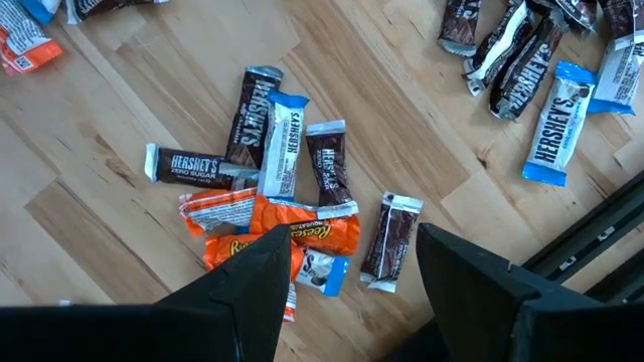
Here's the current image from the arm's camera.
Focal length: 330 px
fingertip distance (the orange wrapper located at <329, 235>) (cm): 15
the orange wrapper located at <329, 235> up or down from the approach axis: down
